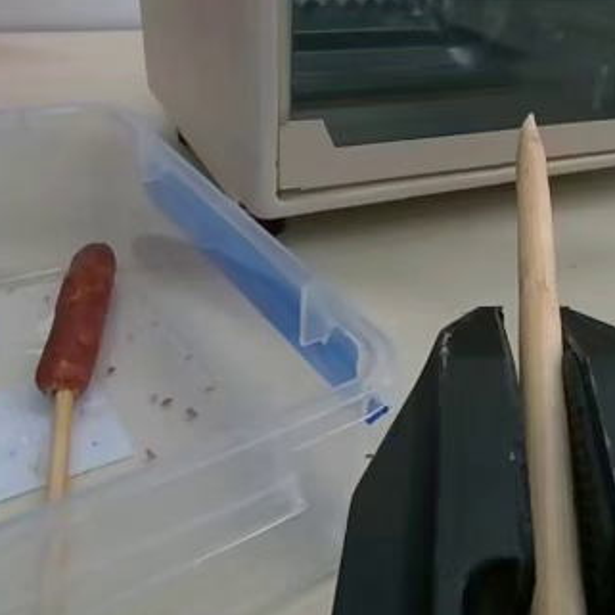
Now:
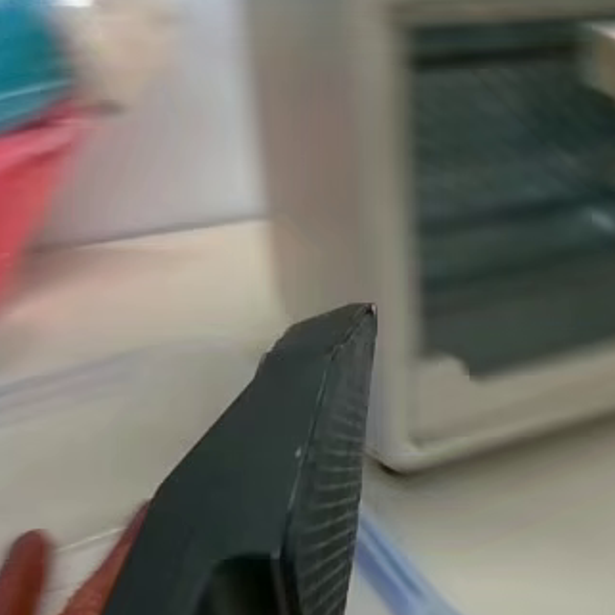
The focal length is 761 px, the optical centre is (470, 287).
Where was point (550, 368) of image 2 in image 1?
[401, 144]
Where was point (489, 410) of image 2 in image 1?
[346, 176]
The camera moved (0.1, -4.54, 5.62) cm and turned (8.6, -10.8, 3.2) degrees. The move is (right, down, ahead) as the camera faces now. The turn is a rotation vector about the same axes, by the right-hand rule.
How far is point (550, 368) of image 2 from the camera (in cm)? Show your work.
Match in image 1: (401, 144)
Lens distortion: small
Without the rotation = (401, 144) rotated by (-8.6, 10.8, -3.2) degrees = (540, 260)
Shift in y = 260 − 368 = -108 px
Pixels from centre = 260 − 287 = -27 px
Depth = (focal length × move down − pixels from centre × move ahead) / shift = (761 × (-4.54) − (-27) × 5.62) / (-108) = (-3454.94 − (-151.74)) / (-108) = -3303.2 / (-108) = 30.6 cm
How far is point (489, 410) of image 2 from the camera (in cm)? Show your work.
Match in image 1: (346, 176)
Lens distortion: small
Without the rotation = (346, 176) rotated by (-8.6, 10.8, -3.2) degrees = (489, 295)
Shift in y = 295 − 410 = -115 px
Pixels from centre = 295 − 287 = 8 px
Depth = (focal length × move down − pixels from centre × move ahead) / shift = (761 × (-4.54) − 8 × 5.62) / (-115) = (-3454.94 − 44.96) / (-115) = -3499.9 / (-115) = 30.4 cm
